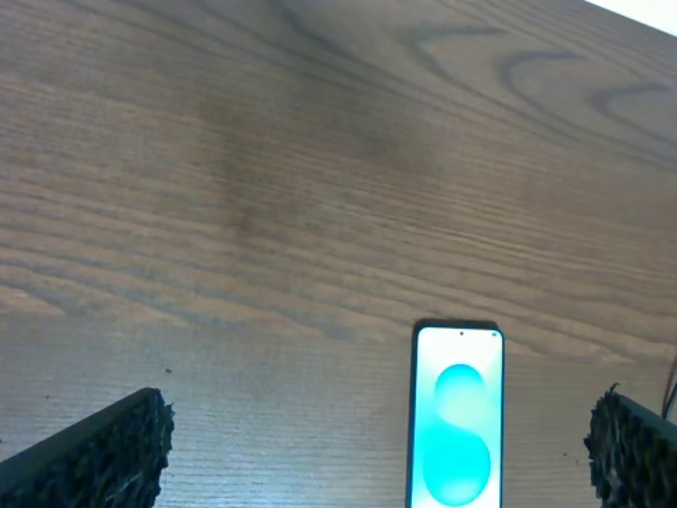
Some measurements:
true distance the point at (253, 336) to the point at (468, 120): 9.8 inches
range the point at (387, 247) to the point at (491, 140): 5.5 inches
the point at (468, 120) depth estimate: 15.1 inches
